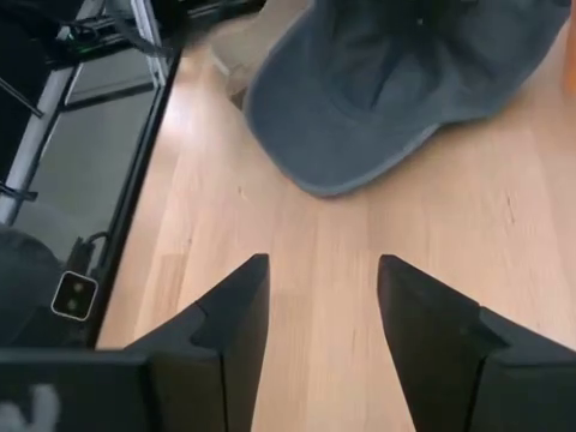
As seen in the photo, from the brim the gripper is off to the left.
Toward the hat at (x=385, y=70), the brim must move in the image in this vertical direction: up.
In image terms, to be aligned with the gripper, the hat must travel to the left.
